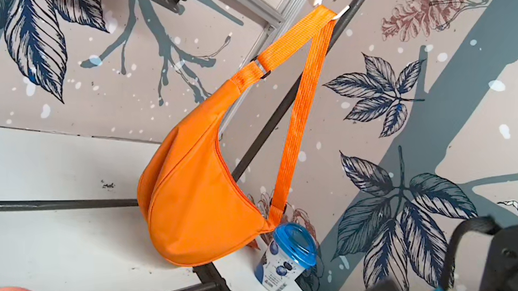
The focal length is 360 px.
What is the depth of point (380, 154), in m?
0.756
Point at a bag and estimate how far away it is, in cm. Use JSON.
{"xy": [203, 219], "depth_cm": 56.2}
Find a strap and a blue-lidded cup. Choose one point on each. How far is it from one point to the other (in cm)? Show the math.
Strap: pixel (320, 43), depth ≈ 54.9 cm
Blue-lidded cup: pixel (292, 252), depth ≈ 67.1 cm
Difference across the image ≈ 34.6 cm
Depth difference = 67.1 - 54.9 = 12.2 cm
Straight-line distance = sqrt(difference across the image^2 + depth difference^2) = sqrt(34.6^2 + 12.2^2) = 36.7 cm
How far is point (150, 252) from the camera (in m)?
0.603
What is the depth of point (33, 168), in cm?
59.9
